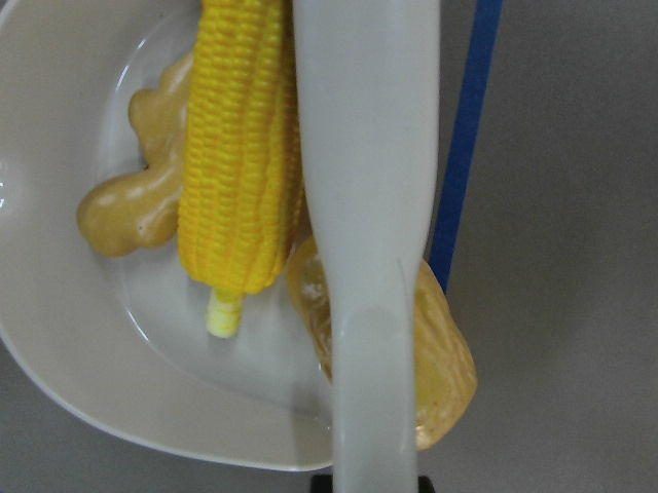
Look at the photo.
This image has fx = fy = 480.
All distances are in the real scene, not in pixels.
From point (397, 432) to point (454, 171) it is 0.12 metres.
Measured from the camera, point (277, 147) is 0.18 metres away.
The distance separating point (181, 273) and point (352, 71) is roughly 0.16 metres.
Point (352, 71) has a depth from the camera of 0.12 metres.
